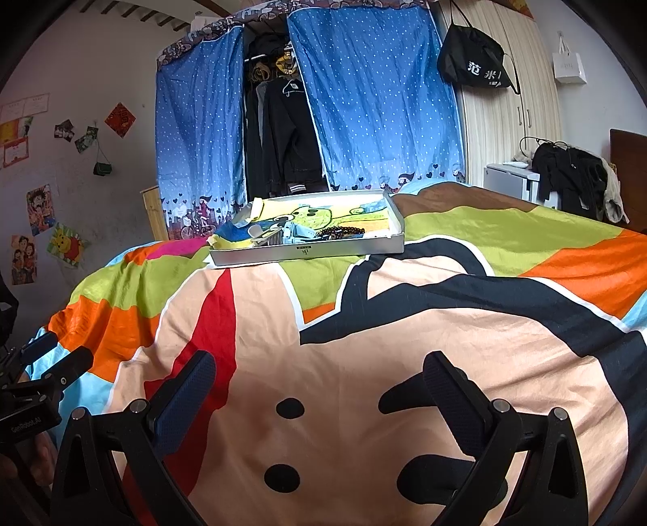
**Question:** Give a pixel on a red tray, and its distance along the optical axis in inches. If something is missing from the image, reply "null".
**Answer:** null

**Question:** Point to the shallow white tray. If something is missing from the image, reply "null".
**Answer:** <311, 253>

